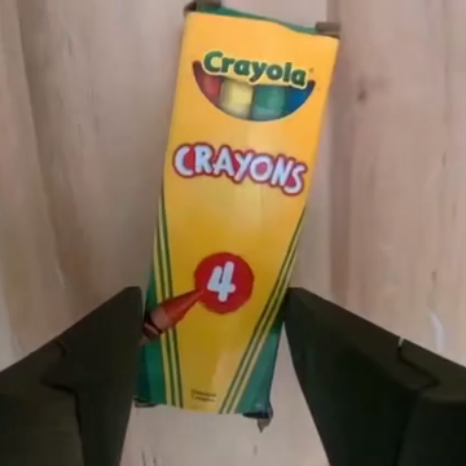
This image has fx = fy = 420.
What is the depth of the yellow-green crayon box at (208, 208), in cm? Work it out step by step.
Physical size ≈ 3.3 cm
Endpoints: (159, 201), (299, 222)
Size in the image = sqrt((299 - 159)^2 + (222 - 201)^2) = 142 px
Depth = focal length * physical size / size in the image = 420 * 3.3 / 142 = 9.8 cm
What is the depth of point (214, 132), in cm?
9.5
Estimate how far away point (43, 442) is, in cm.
4.8
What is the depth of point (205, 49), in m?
0.096
